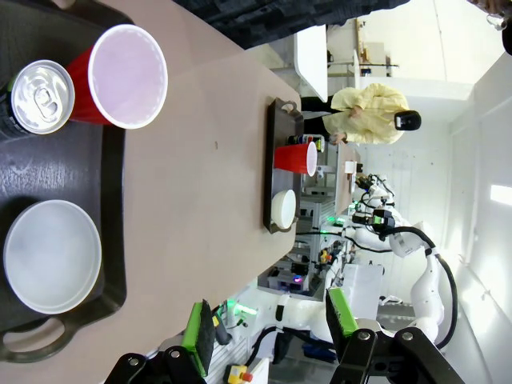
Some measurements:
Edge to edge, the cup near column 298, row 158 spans 0.077 m.
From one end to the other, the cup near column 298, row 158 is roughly 0.127 m.
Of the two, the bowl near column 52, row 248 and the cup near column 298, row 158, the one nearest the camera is the bowl.
